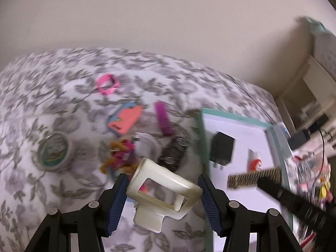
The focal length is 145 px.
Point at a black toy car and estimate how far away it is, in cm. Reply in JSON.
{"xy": [174, 153], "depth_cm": 21.8}
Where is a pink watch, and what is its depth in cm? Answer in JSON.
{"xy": [107, 85], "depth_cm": 31.3}
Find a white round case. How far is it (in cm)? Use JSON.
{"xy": [145, 143], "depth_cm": 25.1}
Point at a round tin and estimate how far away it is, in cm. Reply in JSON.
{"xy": [55, 148], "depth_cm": 18.8}
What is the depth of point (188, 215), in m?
0.21
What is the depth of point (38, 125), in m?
0.23
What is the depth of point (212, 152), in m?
0.25
